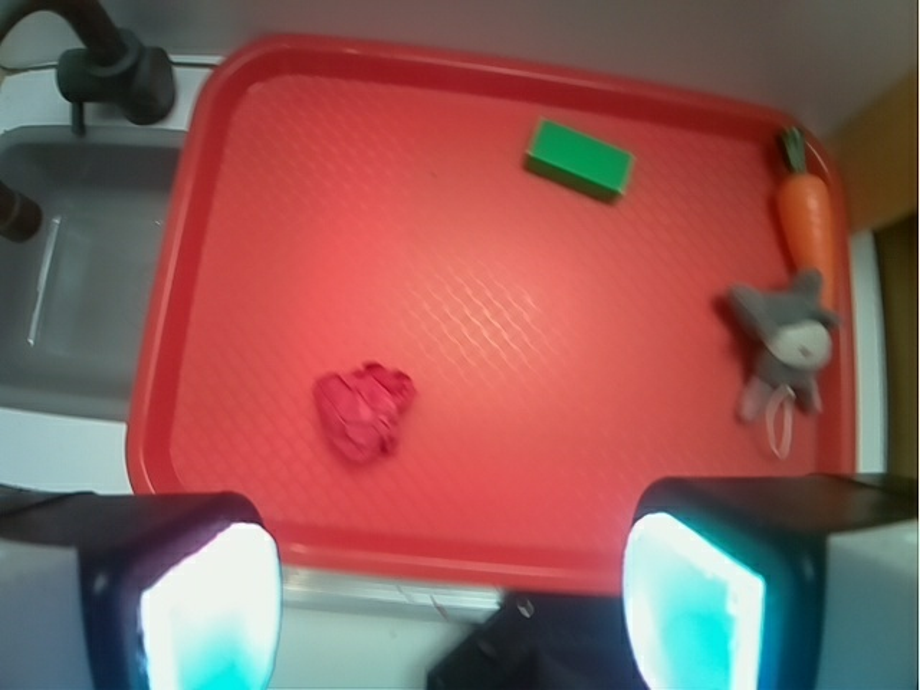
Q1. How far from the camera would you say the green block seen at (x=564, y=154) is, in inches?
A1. 12.5 inches

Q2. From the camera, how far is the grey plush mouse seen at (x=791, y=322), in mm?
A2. 282 millimetres

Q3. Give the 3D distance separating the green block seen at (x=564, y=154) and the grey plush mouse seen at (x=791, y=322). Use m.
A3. 0.181 metres

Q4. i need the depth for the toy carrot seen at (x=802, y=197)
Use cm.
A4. 31.3 centimetres

